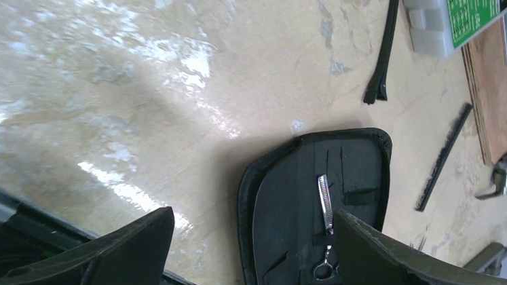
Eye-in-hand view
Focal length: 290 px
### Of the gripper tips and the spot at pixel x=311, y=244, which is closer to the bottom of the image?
the spot at pixel x=311, y=244

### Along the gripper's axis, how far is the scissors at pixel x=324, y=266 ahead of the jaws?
roughly 6.4 cm

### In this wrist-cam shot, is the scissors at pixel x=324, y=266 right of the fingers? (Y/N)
Y

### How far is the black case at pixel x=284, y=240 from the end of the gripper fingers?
roughly 16.8 cm

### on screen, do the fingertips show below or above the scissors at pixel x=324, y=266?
above

